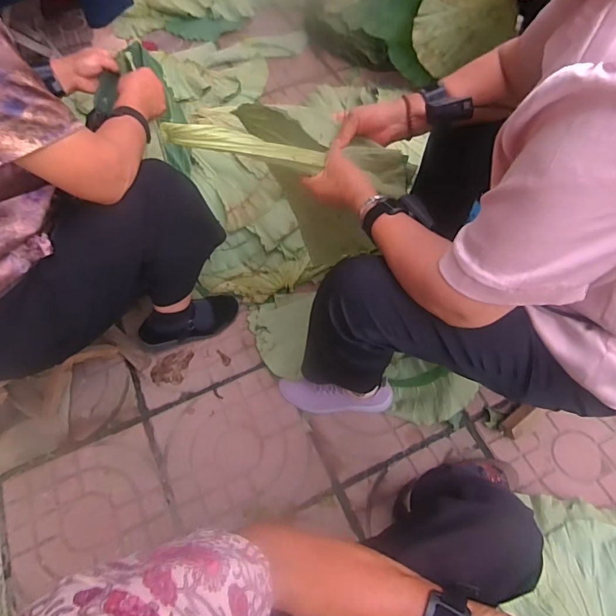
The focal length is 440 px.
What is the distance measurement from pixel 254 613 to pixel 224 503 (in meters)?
0.578

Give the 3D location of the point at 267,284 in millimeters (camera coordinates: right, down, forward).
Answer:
(-99, -58, 1058)

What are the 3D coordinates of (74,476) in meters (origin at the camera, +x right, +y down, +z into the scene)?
(-0.459, 0.331, 0.858)

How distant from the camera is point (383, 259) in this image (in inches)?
21.69

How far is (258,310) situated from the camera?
104.0 centimetres

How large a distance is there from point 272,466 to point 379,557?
0.502 m

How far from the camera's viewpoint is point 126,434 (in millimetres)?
907

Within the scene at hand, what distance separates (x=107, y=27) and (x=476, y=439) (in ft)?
5.515

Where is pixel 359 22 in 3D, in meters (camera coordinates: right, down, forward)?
(0.182, -1.004, 1.534)

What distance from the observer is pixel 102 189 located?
621 millimetres

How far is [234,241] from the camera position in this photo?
1.068 meters

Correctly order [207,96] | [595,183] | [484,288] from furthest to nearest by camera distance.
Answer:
[207,96] → [484,288] → [595,183]

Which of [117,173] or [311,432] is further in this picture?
[311,432]

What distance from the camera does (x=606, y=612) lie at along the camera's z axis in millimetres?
658

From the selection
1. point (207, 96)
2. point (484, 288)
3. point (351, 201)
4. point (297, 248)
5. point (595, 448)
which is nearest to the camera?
point (484, 288)

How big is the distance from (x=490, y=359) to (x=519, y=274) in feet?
0.564

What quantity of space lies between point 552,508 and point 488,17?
46.94 inches

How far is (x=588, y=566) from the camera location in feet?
2.306

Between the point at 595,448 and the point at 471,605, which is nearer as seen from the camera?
the point at 471,605

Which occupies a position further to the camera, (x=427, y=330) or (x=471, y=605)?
(x=427, y=330)

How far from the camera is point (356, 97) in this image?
1346mm

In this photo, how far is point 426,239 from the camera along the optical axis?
1.721ft

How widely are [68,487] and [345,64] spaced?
1444mm
